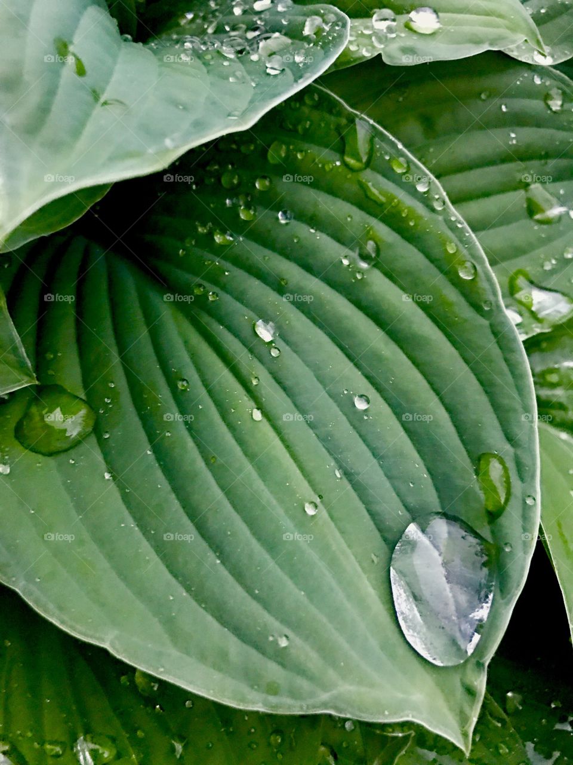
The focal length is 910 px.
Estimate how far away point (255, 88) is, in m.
0.138
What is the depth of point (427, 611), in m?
0.138
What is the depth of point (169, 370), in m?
0.154
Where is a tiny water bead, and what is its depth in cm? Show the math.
Position in the image: (441, 588)
Edge pixels: (436, 515), (447, 664)
Span in pixels = √((447 - 436)² + (664 - 515)²) = 149 px
True span ≈ 2.3 cm
Depth = focal length × true span / span in pixels = 910 × 2.3 / 149 = 14.0 cm
